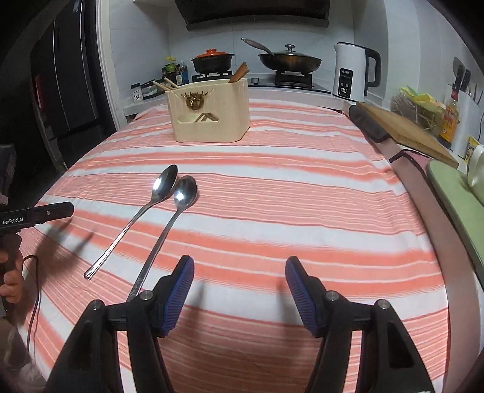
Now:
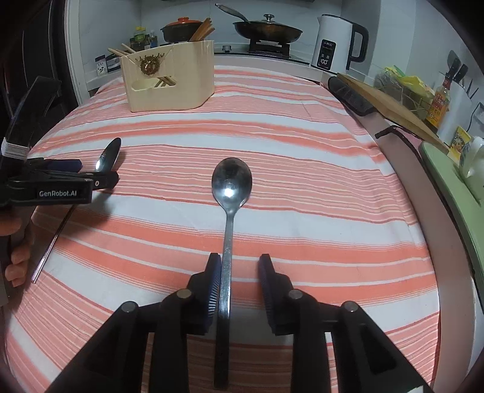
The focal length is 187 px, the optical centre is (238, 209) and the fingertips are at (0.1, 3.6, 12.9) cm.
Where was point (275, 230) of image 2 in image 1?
[306, 240]
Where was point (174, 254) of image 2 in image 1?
[229, 257]
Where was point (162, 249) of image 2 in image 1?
[219, 253]
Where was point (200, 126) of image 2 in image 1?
[242, 158]
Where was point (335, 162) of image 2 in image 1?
[355, 187]
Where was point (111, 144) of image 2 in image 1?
[167, 170]
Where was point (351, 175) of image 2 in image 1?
[368, 197]
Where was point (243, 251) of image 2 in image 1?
[283, 255]
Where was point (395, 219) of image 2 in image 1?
[404, 230]
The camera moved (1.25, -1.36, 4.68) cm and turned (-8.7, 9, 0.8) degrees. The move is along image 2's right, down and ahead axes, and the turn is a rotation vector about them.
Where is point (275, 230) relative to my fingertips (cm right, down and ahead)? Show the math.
Match in image 1: (306, 240)
Lens distortion: too large to triangulate
Estimated depth ≈ 14.5 cm
Right of the camera = (x - centre x) · depth / focal length = (275 - 238) · 14.5 / 187 = 2.9 cm
Down from the camera = (y - centre y) · depth / focal length = (230 - 209) · 14.5 / 187 = 1.6 cm
Offset = (right, down, depth) - fingertips = (2.9, 1.6, 14.5) - (0.1, 3.6, 12.9) = (2.8, -2.0, 1.6) cm
Between the fingers? no
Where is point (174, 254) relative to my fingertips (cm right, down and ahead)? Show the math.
Match in image 1: (229, 257)
Lens distortion: too large to triangulate
Estimated depth ≈ 13.0 cm
Right of the camera ≈ -4.8 cm
Down from the camera ≈ 3.4 cm
Offset = (right, down, depth) - fingertips = (-4.8, 3.4, 13.0) - (0.1, 3.6, 12.9) = (-4.9, -0.2, 0.1) cm
Between the fingers? maybe
